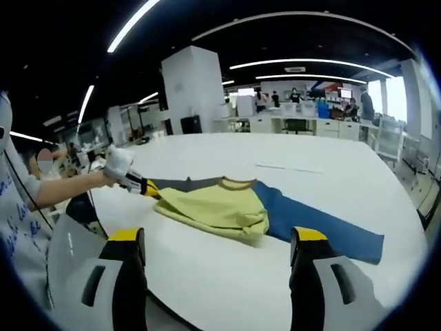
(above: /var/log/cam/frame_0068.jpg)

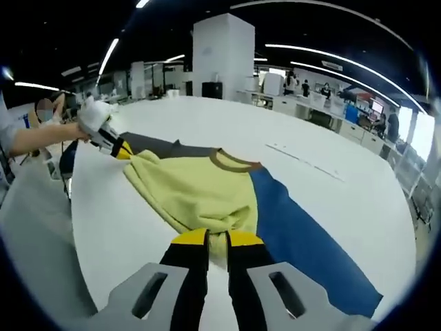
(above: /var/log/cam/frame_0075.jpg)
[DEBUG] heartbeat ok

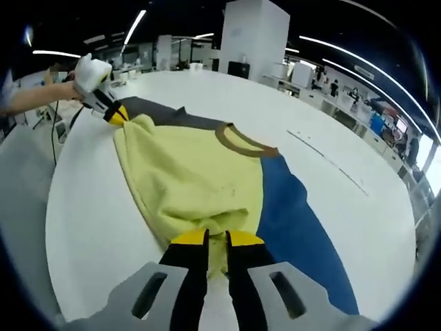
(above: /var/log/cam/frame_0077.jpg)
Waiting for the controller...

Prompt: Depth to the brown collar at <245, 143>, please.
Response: around 0.28 m

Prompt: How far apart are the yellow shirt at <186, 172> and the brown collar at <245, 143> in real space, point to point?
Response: around 0.14 m

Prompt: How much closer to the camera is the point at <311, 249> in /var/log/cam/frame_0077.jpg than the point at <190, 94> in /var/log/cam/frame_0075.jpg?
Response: 3.12 m

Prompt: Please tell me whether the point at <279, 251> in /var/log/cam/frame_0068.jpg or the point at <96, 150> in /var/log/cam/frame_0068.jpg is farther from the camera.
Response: the point at <96, 150> in /var/log/cam/frame_0068.jpg

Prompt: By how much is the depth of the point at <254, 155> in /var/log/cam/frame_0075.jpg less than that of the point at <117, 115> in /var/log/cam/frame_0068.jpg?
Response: 4.29 m

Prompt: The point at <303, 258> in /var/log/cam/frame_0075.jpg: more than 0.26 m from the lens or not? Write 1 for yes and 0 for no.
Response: 0

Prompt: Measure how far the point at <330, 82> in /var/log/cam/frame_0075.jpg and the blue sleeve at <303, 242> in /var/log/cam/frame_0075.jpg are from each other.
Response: around 6.76 m

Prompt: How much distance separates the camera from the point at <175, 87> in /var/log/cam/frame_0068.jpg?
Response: around 2.93 m

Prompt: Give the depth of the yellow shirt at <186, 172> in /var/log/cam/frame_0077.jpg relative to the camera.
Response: around 0.19 m

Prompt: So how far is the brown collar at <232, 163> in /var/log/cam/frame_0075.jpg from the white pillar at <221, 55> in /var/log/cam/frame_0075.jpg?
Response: around 2.87 m

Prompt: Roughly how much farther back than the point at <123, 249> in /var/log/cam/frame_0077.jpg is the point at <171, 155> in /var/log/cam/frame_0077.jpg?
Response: around 0.10 m

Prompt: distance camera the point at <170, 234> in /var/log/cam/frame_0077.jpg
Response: around 0.13 m

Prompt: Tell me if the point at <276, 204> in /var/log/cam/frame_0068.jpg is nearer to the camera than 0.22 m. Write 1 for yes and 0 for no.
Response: 0

